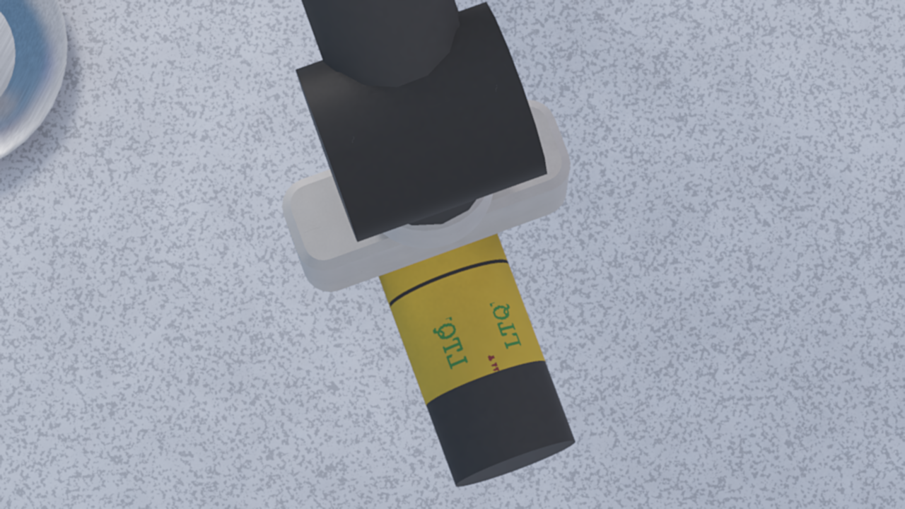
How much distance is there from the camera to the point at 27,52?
5.698ft

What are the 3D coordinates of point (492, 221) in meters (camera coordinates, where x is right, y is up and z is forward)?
(0.018, 0.015, 1.279)

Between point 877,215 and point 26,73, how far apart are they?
1.688 feet

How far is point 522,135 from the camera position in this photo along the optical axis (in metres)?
1.113

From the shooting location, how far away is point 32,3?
173.6 cm

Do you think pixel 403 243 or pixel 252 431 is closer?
pixel 403 243

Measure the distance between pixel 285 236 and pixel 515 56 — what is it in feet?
0.575

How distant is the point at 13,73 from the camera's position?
5.704 feet

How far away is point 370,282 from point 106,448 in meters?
0.184

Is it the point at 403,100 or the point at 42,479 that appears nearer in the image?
the point at 403,100

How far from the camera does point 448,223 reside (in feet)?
3.963

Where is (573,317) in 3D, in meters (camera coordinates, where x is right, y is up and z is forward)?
(0.072, -0.037, 1.716)

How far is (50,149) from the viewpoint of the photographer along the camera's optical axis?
1.736m

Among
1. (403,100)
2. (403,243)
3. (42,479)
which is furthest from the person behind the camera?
(42,479)

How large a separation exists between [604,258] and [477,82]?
62.2 cm

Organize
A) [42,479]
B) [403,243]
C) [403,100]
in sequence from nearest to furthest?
[403,100] < [403,243] < [42,479]

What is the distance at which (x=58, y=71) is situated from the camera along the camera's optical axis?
172.4 centimetres

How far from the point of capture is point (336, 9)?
110.1cm

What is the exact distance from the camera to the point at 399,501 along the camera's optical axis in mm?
1700

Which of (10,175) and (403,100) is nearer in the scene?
(403,100)

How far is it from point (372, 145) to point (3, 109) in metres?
0.672

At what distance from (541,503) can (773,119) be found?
0.881 feet

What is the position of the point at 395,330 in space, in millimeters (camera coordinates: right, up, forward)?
(-34, -45, 1716)
